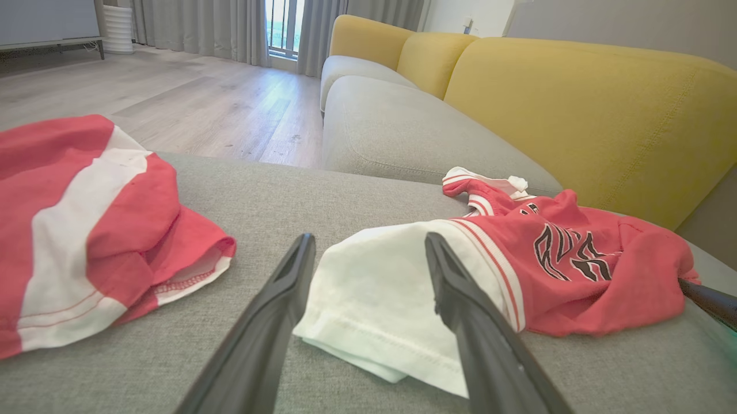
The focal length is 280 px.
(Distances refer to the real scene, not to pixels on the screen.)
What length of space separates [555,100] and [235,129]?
1367mm

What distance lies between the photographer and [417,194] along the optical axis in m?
0.36

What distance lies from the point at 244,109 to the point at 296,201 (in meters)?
1.71

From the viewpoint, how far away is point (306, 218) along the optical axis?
25.4cm

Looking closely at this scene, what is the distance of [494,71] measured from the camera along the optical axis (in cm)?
111.0

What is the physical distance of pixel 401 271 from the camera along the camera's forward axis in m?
0.16

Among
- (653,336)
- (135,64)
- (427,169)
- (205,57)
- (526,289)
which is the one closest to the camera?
(526,289)

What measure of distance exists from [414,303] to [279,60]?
369.4 centimetres

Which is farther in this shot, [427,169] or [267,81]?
[267,81]

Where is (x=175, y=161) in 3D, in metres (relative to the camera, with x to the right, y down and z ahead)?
(-0.215, -0.064, 0.308)

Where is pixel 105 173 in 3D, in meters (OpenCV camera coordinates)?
(-0.191, -0.033, 0.197)

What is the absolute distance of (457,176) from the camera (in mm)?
383

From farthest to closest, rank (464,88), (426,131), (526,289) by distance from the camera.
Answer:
(464,88) > (426,131) > (526,289)

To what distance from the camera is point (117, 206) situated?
163mm

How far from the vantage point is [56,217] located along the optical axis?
5.75 inches

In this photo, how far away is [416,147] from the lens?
1.993 feet

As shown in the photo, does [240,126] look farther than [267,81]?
No

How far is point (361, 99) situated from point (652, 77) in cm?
72.7

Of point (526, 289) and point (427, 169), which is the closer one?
point (526, 289)

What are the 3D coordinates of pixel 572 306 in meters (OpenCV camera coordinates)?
(0.152, 0.066, 0.207)

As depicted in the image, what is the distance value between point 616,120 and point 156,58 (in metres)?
3.27

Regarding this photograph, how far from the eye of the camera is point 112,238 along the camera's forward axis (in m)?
0.14

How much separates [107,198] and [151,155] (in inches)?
3.63
